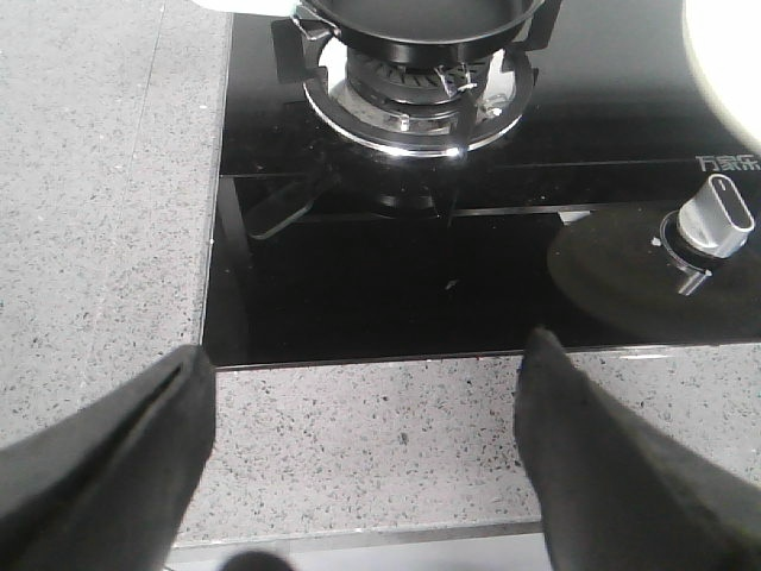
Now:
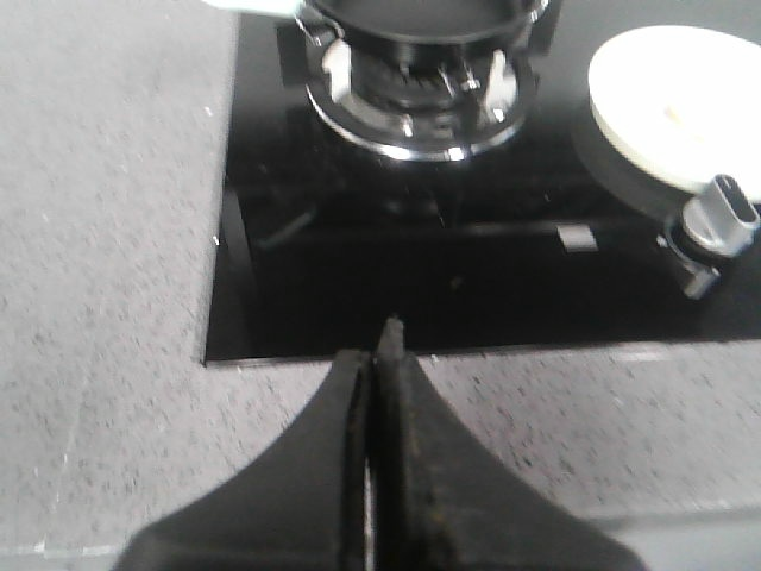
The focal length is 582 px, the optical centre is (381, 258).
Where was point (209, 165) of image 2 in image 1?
[204, 164]
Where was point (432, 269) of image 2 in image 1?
[426, 270]
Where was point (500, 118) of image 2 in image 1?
[497, 114]
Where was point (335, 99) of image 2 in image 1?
[332, 96]
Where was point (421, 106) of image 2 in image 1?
[418, 104]
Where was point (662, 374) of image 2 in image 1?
[653, 376]
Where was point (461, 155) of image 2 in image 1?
[458, 154]
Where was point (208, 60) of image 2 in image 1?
[202, 53]
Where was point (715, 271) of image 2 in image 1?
[707, 272]
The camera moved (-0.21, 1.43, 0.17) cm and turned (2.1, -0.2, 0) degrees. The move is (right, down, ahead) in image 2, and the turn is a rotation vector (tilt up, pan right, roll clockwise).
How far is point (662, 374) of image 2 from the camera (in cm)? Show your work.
Same point in image 1: (653, 376)
Lens distortion: small
With the camera's turn undone = (653, 376) rotated by (-2.1, 0.2, 0) degrees = (658, 399)
Parallax in y = 399 - 374 = 25 px
Pixels from centre = 399 - 258 = 141 px
Depth = (focal length * move down - pixels from centre * move ahead) / parallax = (582 * 1.43 - 141 * 0.17) / 25 = (832.26 - 23.97) / 25 = 808.29 / 25 = 32.3 cm
